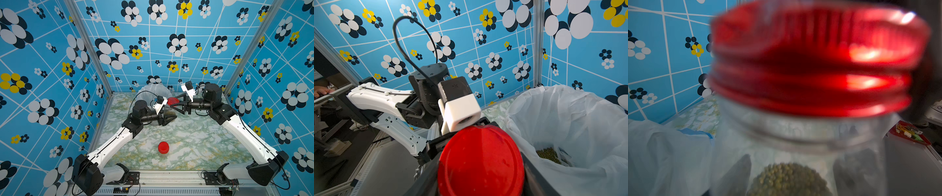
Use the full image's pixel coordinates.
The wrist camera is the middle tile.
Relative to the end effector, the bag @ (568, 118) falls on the right.
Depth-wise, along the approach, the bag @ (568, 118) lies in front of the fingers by 0.217 m.
